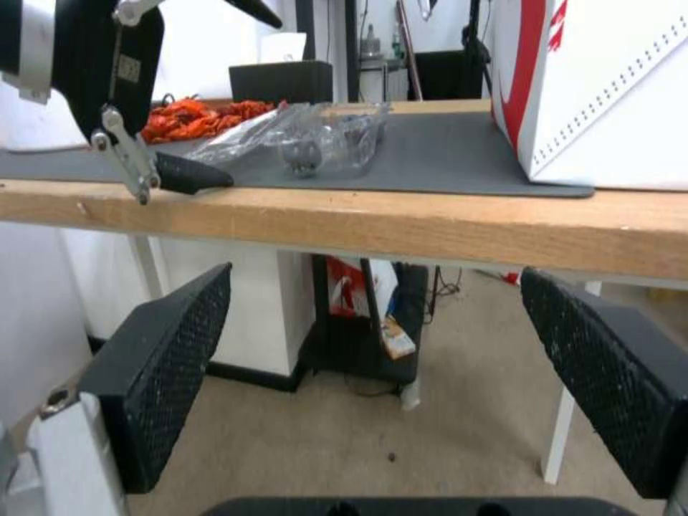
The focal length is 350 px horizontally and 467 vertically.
Seen from the camera, of the point at x=454, y=416 and the point at x=54, y=168 the further one is the point at x=454, y=416.
From where the picture was taken, the point at x=659, y=107 is about 21 cm away.
Of the point at x=239, y=335 and the point at x=145, y=419, the more distant from the viewpoint is the point at x=239, y=335.
In the comparison between the point at x=457, y=54 and the point at x=225, y=460, the closer to the camera is the point at x=225, y=460.
The point at x=659, y=107 lies at a distance from the point at x=454, y=416 of about 104 cm.
In the real scene, the point at x=225, y=460 and the point at x=239, y=335 are separated by 32 cm, point to point.
